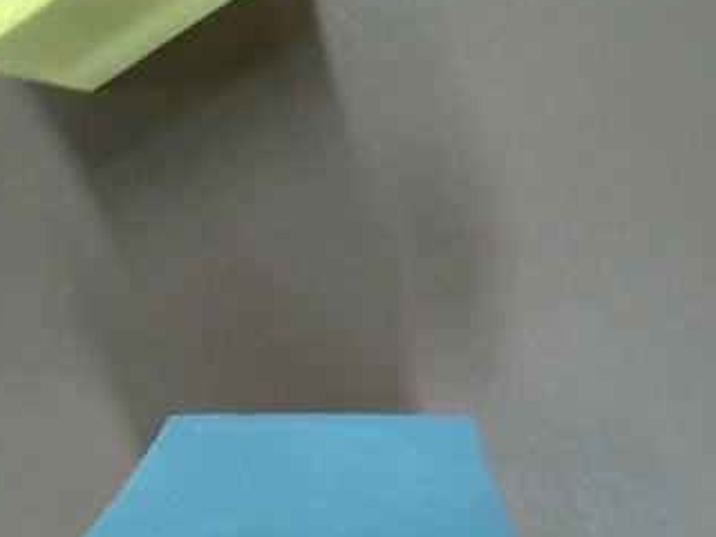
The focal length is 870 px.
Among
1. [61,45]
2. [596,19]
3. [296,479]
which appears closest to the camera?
[296,479]

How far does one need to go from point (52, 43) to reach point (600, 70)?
11.8 centimetres

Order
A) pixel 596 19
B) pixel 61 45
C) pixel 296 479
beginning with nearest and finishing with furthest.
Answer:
pixel 296 479, pixel 61 45, pixel 596 19

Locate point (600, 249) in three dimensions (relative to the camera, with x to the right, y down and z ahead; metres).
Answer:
(0.057, -0.004, 0.205)

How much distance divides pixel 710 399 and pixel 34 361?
0.17 meters

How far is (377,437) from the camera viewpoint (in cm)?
15.0

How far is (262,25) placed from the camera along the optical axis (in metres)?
0.20

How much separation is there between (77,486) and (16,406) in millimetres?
25

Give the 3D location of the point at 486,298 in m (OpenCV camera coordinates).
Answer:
(0.031, 0.007, 0.207)

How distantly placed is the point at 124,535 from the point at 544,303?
0.403 ft

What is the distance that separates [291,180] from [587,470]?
0.332 ft

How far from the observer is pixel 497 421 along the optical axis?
0.21 metres

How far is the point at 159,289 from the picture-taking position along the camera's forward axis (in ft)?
0.69

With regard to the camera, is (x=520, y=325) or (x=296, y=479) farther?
(x=520, y=325)

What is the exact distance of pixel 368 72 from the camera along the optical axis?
0.662 feet

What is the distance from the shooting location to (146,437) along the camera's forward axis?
8.46 inches

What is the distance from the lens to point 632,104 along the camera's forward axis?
200 mm

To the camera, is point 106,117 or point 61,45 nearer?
point 61,45

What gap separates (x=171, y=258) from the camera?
209mm

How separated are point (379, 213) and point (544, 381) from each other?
5.7 centimetres

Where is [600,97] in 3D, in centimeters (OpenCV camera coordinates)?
(5.6, -3.9, 20.0)

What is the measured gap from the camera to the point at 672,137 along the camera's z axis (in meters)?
0.20

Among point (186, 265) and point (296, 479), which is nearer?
point (296, 479)
